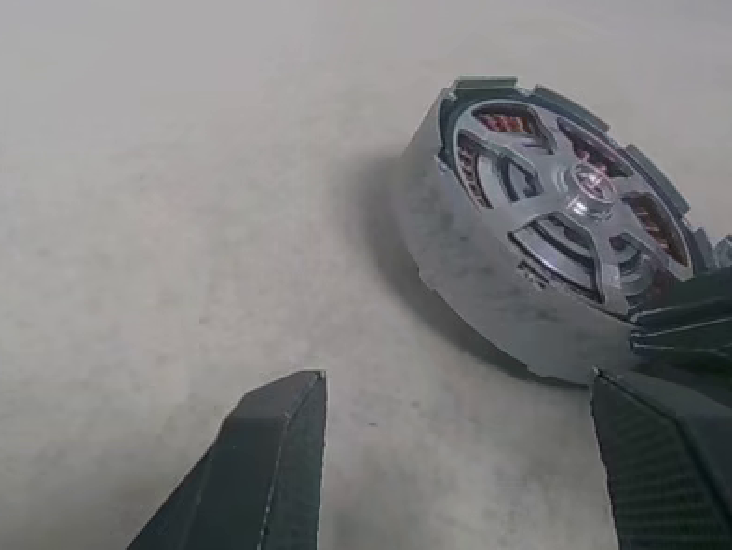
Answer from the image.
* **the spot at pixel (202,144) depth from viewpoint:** 184 millimetres
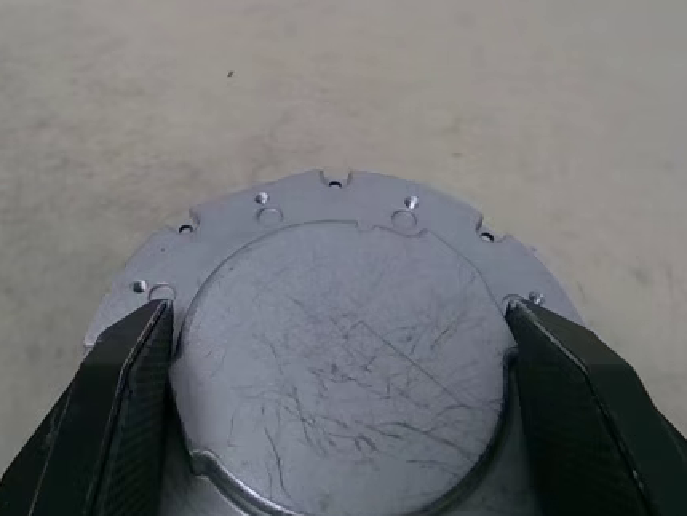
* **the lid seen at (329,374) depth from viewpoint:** 97 millimetres
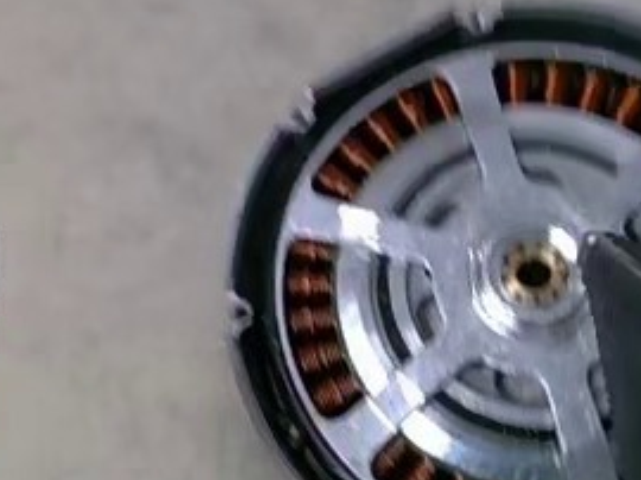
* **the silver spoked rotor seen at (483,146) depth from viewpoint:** 151 millimetres
